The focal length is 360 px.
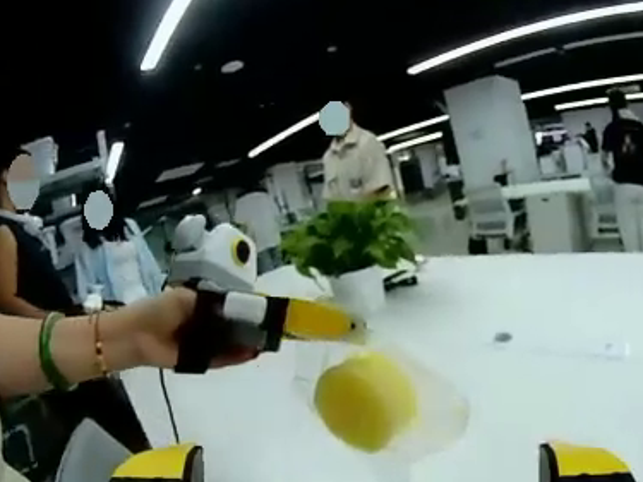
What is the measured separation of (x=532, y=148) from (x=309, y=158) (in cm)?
371.9

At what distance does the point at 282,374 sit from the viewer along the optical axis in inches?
29.60

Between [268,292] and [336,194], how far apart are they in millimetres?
736

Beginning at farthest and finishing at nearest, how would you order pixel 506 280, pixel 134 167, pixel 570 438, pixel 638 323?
pixel 134 167 > pixel 506 280 > pixel 638 323 > pixel 570 438

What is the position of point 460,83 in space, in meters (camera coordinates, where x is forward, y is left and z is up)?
(5.447, -2.237, 2.762)

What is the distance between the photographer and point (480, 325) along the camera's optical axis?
2.310 ft

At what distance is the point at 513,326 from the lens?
0.644 m

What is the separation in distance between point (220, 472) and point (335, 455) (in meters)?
0.185

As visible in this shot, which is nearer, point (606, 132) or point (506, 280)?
point (506, 280)

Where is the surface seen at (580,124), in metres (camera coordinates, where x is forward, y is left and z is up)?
(4.814, -4.263, 2.184)

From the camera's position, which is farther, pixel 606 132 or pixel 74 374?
pixel 606 132

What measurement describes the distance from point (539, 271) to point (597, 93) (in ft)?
19.749

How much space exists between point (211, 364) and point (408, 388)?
0.182 metres

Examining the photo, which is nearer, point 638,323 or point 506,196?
point 638,323

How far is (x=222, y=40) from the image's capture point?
3.091 m

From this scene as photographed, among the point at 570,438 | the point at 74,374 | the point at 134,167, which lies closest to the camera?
the point at 74,374

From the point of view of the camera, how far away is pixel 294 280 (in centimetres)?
172.6

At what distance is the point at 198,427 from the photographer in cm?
60.8

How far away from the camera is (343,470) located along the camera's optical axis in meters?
0.402

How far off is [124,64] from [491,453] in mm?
3764

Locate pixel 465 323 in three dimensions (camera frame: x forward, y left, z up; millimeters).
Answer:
(736, -314, -177)

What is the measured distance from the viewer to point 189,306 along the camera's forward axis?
0.299 m

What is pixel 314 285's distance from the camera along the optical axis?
4.873 feet
